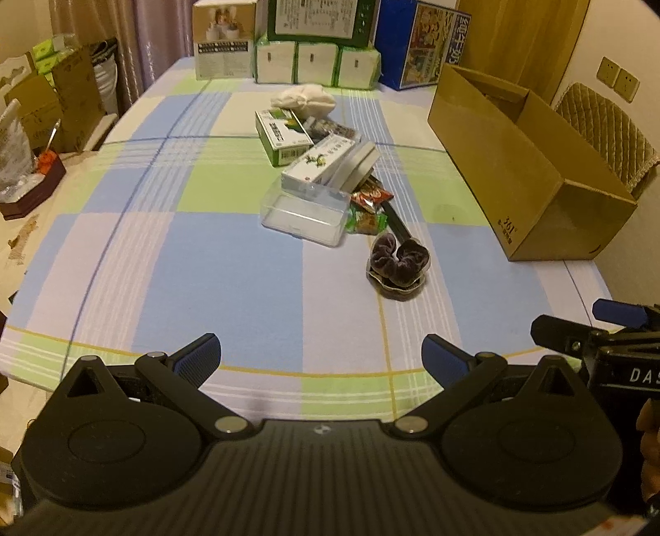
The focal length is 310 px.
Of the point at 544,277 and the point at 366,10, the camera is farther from the point at 366,10.
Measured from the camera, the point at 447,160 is 44.9 centimetres away.
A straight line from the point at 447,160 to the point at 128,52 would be 163.3 centimetres long.
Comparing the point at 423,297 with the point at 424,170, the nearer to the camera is the point at 423,297.
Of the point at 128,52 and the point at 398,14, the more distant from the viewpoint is the point at 128,52.
